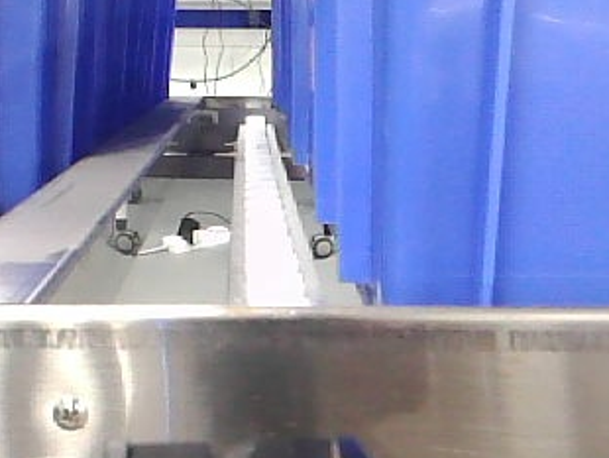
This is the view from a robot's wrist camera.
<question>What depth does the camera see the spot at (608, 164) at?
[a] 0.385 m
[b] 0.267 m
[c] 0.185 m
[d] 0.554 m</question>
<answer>b</answer>
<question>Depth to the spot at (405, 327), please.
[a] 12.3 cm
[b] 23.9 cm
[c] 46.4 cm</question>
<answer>b</answer>
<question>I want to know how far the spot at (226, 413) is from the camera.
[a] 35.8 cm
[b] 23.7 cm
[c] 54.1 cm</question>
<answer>b</answer>
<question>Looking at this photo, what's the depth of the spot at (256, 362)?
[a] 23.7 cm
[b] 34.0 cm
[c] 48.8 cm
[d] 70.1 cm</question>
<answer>a</answer>
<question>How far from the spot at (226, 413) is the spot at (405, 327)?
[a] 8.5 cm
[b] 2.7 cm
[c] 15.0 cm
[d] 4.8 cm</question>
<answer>d</answer>
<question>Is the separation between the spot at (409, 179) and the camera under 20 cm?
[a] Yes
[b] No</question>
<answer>b</answer>
